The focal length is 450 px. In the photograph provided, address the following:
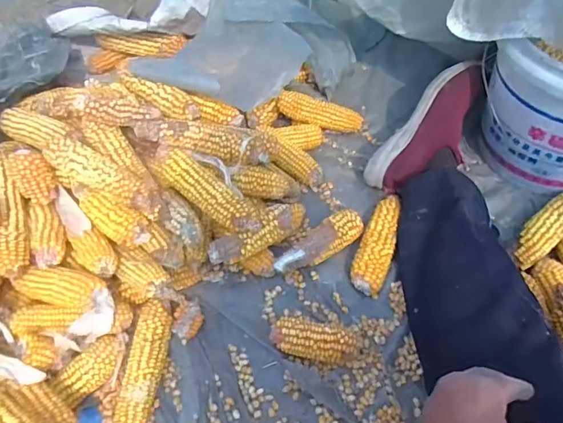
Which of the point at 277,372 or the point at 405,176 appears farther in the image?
the point at 405,176

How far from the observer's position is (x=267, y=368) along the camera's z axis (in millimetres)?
611

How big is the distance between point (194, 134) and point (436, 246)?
376 mm

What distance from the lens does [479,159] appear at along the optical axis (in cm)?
77.5

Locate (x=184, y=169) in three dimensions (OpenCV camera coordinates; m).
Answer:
(-0.136, -0.059, 0.631)

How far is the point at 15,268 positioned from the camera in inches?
22.49

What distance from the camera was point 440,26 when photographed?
64.5cm

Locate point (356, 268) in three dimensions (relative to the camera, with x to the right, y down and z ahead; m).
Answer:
(0.106, 0.081, 0.638)

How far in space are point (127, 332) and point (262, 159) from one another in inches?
12.16

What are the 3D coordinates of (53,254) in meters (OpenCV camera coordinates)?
(-0.300, 0.056, 0.594)

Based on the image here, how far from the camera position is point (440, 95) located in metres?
0.69

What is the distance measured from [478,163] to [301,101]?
32.1cm

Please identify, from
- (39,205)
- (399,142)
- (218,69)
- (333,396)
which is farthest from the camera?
(218,69)

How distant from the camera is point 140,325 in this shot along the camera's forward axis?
2.004 ft

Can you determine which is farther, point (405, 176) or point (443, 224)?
point (405, 176)

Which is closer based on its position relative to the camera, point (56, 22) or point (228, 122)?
point (228, 122)

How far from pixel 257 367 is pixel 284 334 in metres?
0.07

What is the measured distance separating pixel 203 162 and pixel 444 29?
39.6 cm

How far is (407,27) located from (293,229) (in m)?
0.36

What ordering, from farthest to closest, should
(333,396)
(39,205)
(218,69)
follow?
(218,69)
(39,205)
(333,396)

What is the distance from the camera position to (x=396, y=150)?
0.71 meters

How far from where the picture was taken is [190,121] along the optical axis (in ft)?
2.21

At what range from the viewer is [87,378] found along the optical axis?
576 millimetres
